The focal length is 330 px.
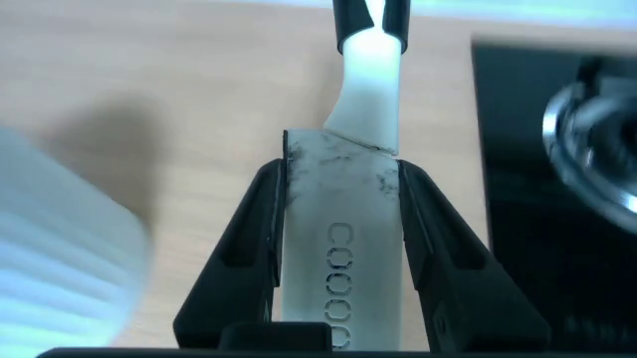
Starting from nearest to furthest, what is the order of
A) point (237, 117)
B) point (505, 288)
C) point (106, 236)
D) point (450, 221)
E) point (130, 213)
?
point (505, 288) < point (450, 221) < point (106, 236) < point (130, 213) < point (237, 117)

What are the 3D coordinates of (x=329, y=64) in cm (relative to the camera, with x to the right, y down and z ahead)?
(2.4, -16.6, 48.3)

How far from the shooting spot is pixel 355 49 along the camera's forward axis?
12.7 centimetres

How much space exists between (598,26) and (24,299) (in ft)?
2.530

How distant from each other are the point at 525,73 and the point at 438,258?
486 mm

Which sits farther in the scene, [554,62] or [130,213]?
[554,62]

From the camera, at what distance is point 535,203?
351mm

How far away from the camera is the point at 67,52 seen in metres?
0.519

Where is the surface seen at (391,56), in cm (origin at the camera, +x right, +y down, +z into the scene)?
(3.1, -4.7, 12.7)

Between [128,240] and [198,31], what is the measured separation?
1.242 ft

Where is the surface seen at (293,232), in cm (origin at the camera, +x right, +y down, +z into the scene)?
(-0.7, 2.0, 11.5)

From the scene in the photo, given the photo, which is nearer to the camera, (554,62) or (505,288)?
(505,288)

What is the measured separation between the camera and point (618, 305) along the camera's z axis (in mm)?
296

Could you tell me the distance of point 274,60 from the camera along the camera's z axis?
0.487 meters

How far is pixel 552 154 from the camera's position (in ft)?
1.249

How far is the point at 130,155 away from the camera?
0.401 metres

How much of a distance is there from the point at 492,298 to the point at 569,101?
0.464m

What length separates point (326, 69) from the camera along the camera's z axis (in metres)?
0.476

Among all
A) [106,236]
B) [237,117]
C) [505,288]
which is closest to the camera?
[505,288]

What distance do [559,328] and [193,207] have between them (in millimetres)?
378

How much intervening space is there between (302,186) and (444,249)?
5.3 cm

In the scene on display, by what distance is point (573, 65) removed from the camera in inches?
18.02
